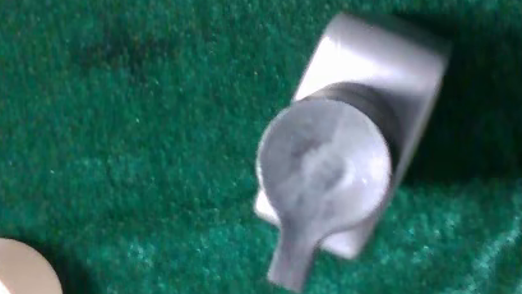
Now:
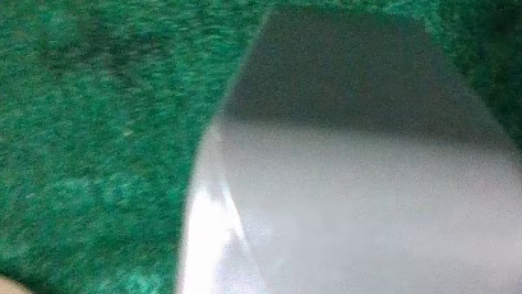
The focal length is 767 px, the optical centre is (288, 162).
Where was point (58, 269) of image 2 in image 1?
[70, 237]
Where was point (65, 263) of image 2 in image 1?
[77, 233]
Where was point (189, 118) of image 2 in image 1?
[188, 109]
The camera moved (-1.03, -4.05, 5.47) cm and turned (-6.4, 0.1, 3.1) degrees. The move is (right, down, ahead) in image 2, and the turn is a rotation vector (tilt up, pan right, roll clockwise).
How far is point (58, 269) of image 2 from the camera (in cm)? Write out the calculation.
In image 1: (70, 237)
Lens distortion: small
Corrected for the turn = (70, 237) rotated by (6.4, -0.1, -3.1) degrees = (72, 163)
Disparity in y = 163 − 269 = -106 px
Pixels from centre = 163 − 162 = 1 px
Depth = (focal length × move down − pixels from centre × move ahead) ÷ disparity = (767 × (-4.05) − 1 × 5.47) ÷ (-106) = (-3106.35 − 5.47) ÷ (-106) = -3111.82 ÷ (-106) = 29.4 cm
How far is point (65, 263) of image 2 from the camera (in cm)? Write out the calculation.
In image 1: (77, 233)
Lens distortion: small
Corrected for the turn = (77, 233) rotated by (6.4, -0.1, -3.1) degrees = (78, 158)
Disparity in y = 158 − 263 = -105 px
Pixels from centre = 158 − 162 = -4 px
Depth = (focal length × move down − pixels from centre × move ahead) ÷ disparity = (767 × (-4.05) − (-4) × 5.47) ÷ (-105) = (-3106.35 − (-21.88)) ÷ (-105) = -3084.47 ÷ (-105) = 29.4 cm
